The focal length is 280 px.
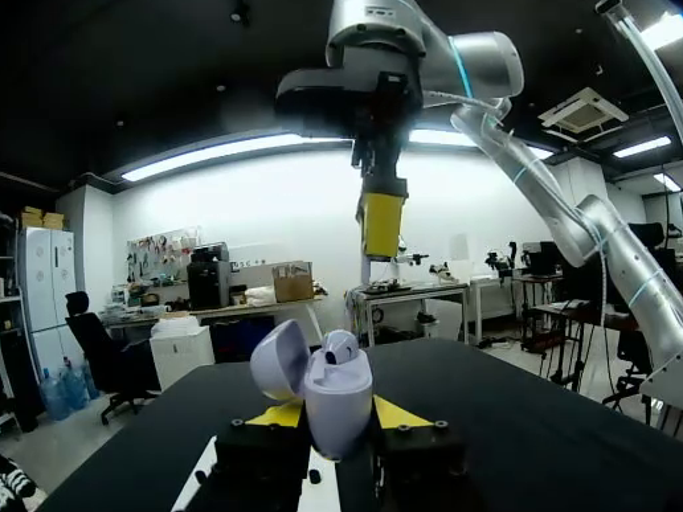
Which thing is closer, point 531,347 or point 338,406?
point 338,406

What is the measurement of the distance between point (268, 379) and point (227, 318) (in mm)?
2848

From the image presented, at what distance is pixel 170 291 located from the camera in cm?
289.4

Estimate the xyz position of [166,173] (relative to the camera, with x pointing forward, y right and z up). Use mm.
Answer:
(3104, -2320, 1178)

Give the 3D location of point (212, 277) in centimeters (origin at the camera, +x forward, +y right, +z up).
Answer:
(251.4, -125.5, -17.8)

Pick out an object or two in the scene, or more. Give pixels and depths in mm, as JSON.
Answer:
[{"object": "lid", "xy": [274, 360], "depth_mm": 91}]

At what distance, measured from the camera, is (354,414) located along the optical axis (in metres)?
0.080

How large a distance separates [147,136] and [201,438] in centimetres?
379.7

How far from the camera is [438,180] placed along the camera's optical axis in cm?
331.1

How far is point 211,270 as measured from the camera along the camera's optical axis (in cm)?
251.4

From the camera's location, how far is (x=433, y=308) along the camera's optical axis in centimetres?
302.3

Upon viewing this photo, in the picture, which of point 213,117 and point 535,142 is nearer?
point 213,117

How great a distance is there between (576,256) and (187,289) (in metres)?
3.401

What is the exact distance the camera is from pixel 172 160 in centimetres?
266.7

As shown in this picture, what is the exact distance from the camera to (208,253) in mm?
2647

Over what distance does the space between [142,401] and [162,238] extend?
6.496ft

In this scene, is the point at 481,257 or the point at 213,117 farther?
the point at 481,257

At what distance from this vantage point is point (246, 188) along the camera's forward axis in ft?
10.372
